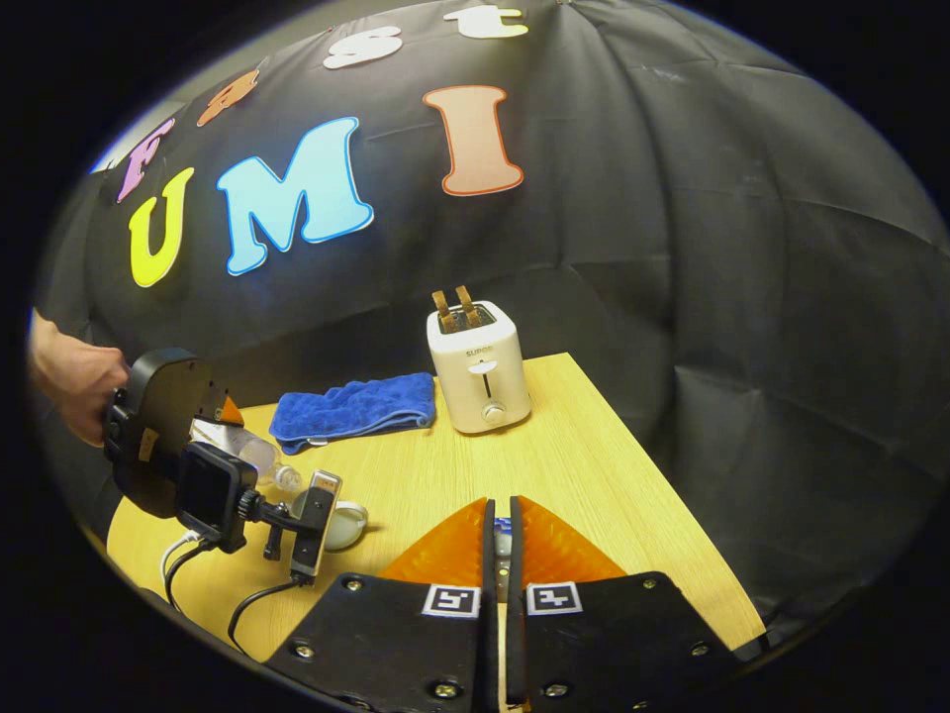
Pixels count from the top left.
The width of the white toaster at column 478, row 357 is 11.5 cm.
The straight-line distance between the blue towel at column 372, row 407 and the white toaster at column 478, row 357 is 24.0 cm.
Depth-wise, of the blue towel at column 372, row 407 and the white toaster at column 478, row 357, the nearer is the white toaster.
